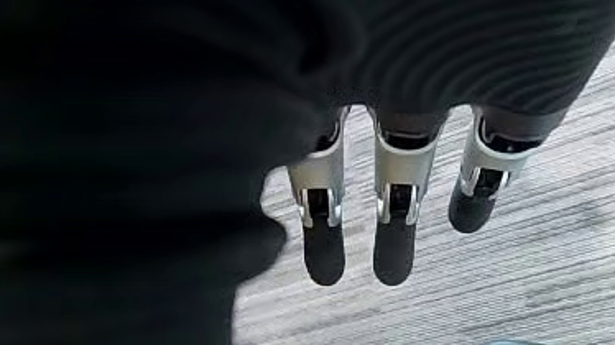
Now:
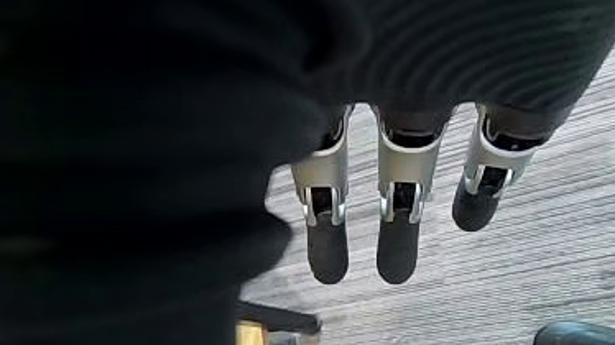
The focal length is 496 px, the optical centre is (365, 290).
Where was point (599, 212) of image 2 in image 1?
[520, 235]
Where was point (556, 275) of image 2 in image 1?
[486, 296]
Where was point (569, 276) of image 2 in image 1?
[498, 297]
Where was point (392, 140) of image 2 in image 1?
on the gripper
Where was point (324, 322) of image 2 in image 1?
out of view
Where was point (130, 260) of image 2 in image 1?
on the gripper
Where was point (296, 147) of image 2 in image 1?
on the gripper
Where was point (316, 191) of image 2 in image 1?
on the gripper
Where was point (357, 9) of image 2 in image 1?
on the gripper
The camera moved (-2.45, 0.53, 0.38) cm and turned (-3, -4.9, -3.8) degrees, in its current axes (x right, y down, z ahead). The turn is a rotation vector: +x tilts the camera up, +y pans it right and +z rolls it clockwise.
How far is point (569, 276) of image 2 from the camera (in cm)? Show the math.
Match in image 1: (498, 297)
Lens distortion: small
Corrected for the turn = (498, 297) rotated by (3, 4.9, 3.8) degrees = (545, 281)
Disparity in x = 545 − 569 = -24 px
Pixels from centre = 545 − 365 = 180 px
Depth = (focal length × move right − pixels from centre × move ahead) / disparity = (496 × (-2.45) − 180 × 0.38) / (-24) = (-1215.2 − 68.4) / (-24) = -1283.6 / (-24) = 53.5 cm
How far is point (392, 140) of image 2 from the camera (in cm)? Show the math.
Match in image 1: it moves with the camera, so can't triangulate
Estimated depth ≈ 12.4 cm
